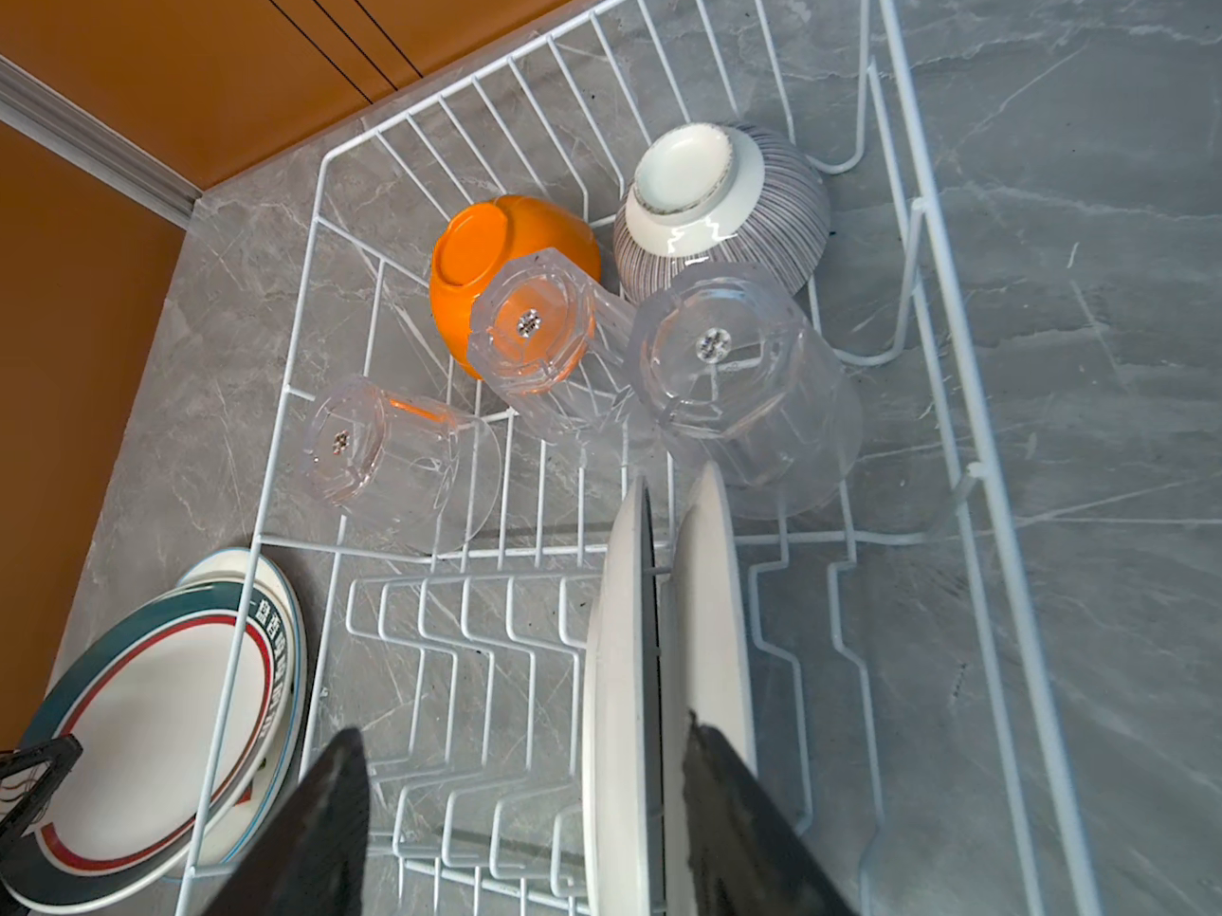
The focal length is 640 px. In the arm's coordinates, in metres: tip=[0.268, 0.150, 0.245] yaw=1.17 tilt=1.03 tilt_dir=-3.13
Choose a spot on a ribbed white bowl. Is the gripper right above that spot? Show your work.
Ribbed white bowl: at (719, 206)
Going straight down, the gripper lands at: (820, 730)
Offset right in the image ~ 0.009 m, after correcting for the viewing angle (in raw pixels, the point is left of the landing spot)
Offset up in the image ~ 0.206 m
Image right, in the arm's axes = (cos(yaw), sin(yaw)) = (cos(1.17), sin(1.17)) = (0.390, 0.921)
Image up, in the arm's axes = (-sin(yaw), cos(yaw)) = (-0.921, 0.390)
Move = offset right * image right + offset up * image up = 0.009 * (0.390, 0.921) + 0.206 * (-0.921, 0.390) = (-0.186, 0.089) m
New position = tip + move = (0.268, 0.150) + (-0.186, 0.089) = (0.082, 0.239) m
Length of the move = sqrt((-0.186)**2 + 0.089**2) = 0.206 m
Lined up (within 0.02 m)? 0.206 >= 0.02, so no
